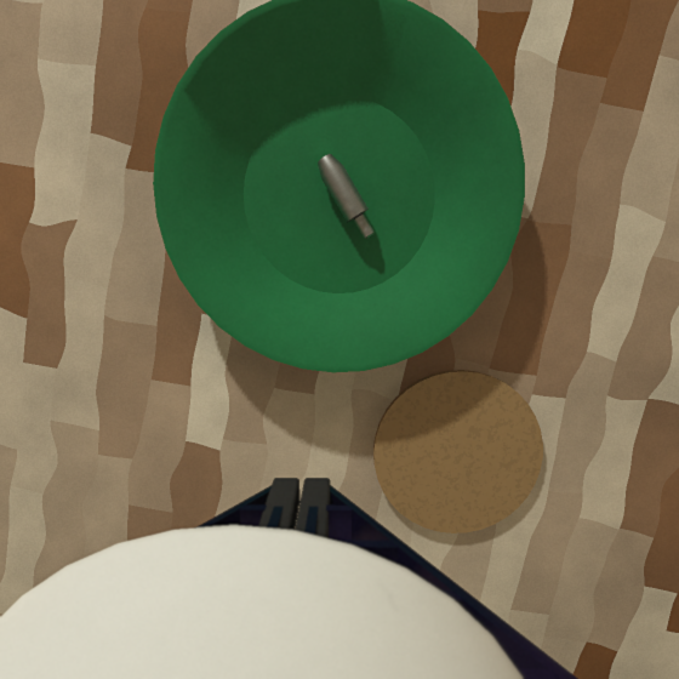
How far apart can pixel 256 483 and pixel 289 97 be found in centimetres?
18.7

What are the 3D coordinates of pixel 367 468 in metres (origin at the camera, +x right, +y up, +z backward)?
(0.015, -0.067, -0.240)

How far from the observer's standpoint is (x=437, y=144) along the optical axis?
211mm

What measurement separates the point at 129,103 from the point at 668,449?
0.31m

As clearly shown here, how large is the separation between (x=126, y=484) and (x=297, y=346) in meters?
0.12

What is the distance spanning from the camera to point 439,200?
21.6 cm

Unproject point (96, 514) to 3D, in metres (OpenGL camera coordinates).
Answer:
(-0.127, -0.092, -0.243)

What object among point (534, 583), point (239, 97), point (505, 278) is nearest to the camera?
point (239, 97)

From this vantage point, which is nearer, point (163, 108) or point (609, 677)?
point (163, 108)

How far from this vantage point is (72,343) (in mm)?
230

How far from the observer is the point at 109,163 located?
0.22 metres

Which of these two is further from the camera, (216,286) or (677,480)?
(677,480)

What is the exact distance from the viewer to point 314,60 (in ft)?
0.66

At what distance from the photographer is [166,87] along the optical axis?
214mm

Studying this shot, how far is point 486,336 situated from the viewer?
0.755 feet

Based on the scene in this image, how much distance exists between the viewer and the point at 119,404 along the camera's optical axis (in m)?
0.23

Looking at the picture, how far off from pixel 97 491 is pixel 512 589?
0.739 feet
